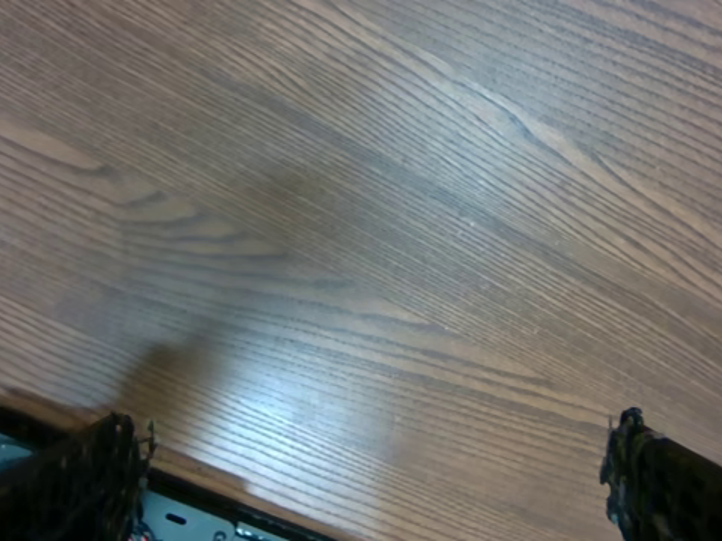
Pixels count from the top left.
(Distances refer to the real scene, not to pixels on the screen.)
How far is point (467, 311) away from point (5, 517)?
Approximately 12.8 in
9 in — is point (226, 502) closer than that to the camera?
No
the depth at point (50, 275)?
Approximately 13.9 in
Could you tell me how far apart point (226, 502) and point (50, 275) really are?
Approximately 8.7 in
